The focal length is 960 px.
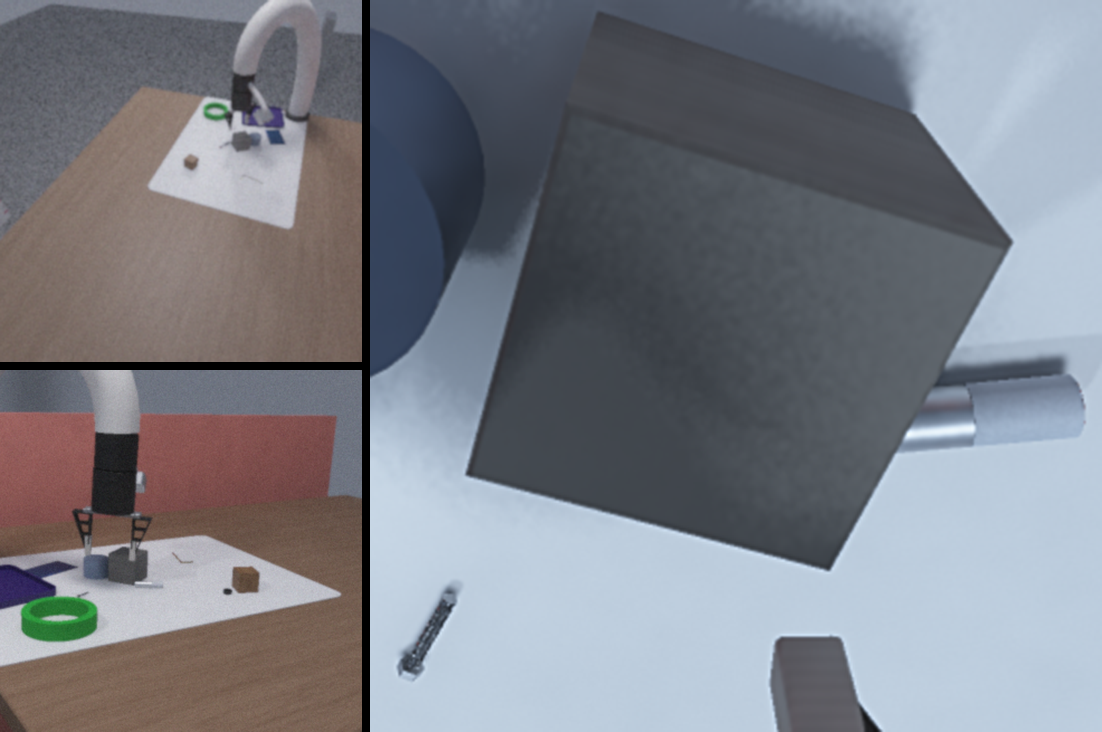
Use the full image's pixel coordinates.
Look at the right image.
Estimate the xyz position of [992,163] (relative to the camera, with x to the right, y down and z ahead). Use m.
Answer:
(0.038, -0.030, 0.147)

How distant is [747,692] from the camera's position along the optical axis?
204 millimetres

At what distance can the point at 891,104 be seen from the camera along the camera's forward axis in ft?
0.47

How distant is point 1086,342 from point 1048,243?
2.0 centimetres

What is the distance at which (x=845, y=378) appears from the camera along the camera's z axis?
0.356 ft

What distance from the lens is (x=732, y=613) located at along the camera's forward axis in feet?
0.63

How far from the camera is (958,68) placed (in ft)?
0.46

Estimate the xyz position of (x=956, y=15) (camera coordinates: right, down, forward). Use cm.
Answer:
(3.0, -4.8, 13.6)

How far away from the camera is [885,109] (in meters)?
0.14

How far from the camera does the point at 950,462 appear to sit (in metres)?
0.18

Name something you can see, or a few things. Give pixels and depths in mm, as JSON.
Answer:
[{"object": "battery", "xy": [997, 413], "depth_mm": 159}, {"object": "block", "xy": [729, 297], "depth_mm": 103}, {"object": "bolt", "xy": [426, 642], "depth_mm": 187}]

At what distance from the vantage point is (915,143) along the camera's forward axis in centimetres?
12.6
